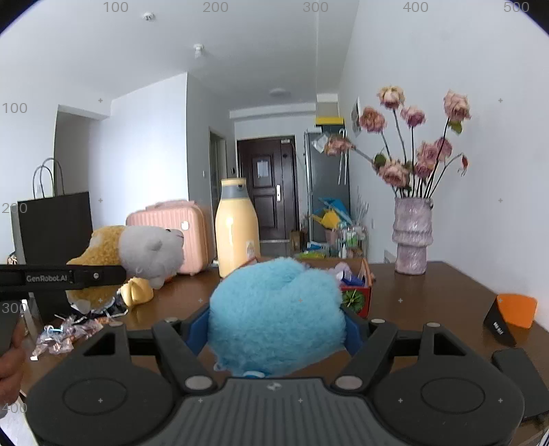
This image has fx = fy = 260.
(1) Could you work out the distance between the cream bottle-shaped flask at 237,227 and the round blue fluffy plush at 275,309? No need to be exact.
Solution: 0.7 m
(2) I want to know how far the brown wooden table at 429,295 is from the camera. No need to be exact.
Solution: 0.6 m
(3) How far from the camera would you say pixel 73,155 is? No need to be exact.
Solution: 3.1 m
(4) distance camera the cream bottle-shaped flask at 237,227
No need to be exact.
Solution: 0.8 m
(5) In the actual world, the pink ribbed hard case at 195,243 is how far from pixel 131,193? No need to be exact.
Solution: 2.9 m
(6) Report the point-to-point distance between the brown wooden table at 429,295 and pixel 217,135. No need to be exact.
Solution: 4.2 m
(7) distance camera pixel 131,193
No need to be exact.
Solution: 3.1 m
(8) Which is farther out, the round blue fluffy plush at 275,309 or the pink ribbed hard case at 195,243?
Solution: the pink ribbed hard case
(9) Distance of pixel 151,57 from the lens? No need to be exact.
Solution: 2.1 m
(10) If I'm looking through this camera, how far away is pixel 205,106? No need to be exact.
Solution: 3.4 m
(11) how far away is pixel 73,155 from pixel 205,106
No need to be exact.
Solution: 2.4 m
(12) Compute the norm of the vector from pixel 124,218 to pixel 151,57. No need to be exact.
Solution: 2.2 m
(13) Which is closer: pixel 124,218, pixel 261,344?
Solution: pixel 261,344
